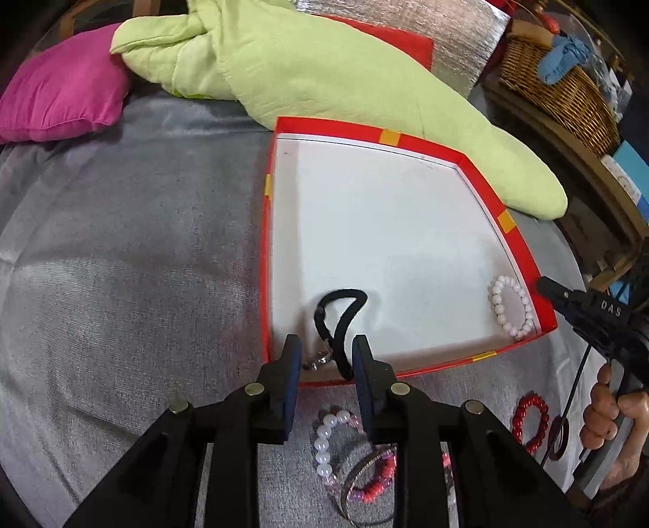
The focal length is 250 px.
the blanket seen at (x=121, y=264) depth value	0.14 meters
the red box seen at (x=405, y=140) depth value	0.27 meters
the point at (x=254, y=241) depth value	0.18 meters
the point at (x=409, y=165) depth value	0.27 meters
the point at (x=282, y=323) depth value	0.15 meters
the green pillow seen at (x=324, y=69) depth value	0.21 meters
